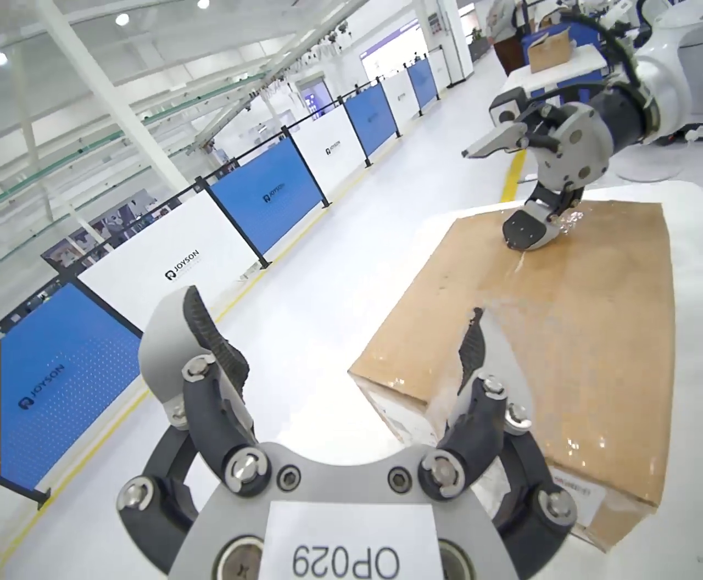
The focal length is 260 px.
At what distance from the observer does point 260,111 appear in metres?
7.69

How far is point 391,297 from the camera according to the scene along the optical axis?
1.962 feet

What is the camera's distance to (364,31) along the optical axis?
6.39 metres

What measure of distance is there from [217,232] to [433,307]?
2.98 metres

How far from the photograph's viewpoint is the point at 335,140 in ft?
12.88

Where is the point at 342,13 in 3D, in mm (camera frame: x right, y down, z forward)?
(39, -6568, 5652)

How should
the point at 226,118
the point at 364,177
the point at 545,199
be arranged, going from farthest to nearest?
1. the point at 226,118
2. the point at 364,177
3. the point at 545,199

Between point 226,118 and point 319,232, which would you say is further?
point 226,118

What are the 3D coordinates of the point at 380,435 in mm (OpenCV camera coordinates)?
(58, 202, 379)

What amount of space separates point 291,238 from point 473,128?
114.60 inches

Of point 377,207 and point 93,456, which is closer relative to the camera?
point 93,456

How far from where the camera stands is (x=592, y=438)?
0.476 feet

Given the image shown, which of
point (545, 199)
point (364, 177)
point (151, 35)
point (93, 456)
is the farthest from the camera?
point (151, 35)

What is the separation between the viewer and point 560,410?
164mm

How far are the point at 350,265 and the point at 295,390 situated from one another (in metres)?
1.16

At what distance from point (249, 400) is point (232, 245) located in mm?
1940

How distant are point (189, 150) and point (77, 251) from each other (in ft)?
13.98

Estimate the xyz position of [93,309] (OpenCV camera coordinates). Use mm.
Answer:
(-2029, 103, 2042)

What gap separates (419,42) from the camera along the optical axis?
617.0 cm

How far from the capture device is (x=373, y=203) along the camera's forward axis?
10.226ft

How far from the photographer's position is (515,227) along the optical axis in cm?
29.8

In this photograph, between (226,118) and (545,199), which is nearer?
(545,199)

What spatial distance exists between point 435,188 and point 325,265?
4.388ft
